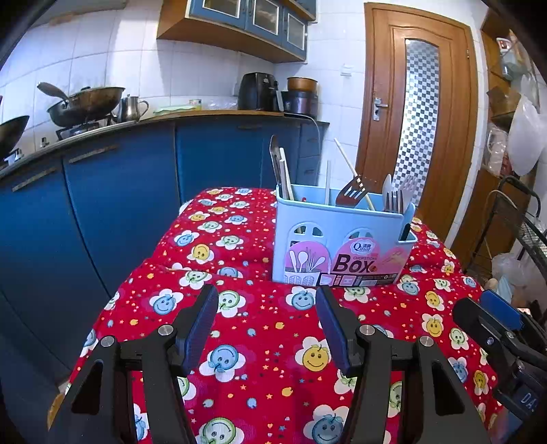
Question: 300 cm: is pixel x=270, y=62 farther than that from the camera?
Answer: No.

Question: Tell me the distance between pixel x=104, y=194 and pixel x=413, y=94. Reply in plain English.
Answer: About 175.9 cm apart.

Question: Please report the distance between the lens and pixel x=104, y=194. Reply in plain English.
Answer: Maybe 46.5 cm.

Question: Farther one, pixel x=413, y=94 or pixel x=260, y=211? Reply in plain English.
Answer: Probably pixel x=413, y=94.

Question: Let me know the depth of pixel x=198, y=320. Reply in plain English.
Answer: The depth is 8.1 cm.

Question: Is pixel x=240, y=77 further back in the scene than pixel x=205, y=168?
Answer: Yes.

